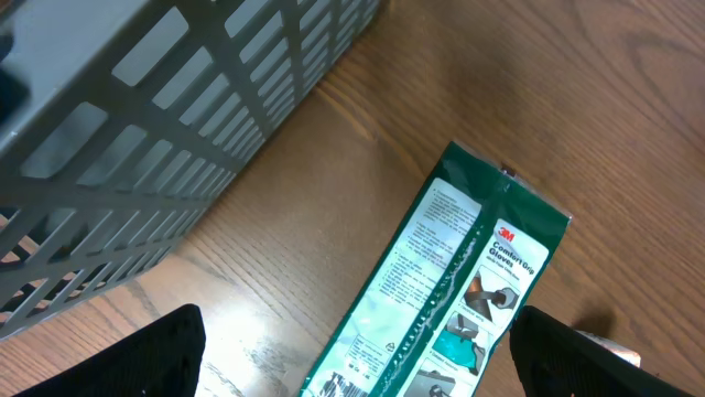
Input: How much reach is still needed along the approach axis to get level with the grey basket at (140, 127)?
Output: About 5.1 centimeters.
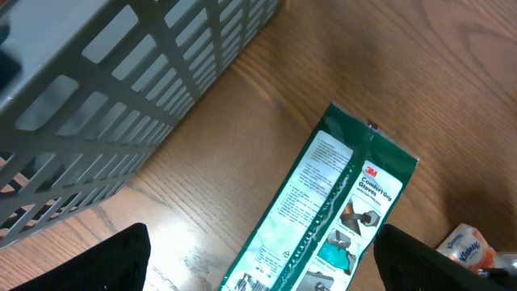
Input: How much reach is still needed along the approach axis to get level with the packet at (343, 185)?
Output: About 20.2 centimeters.
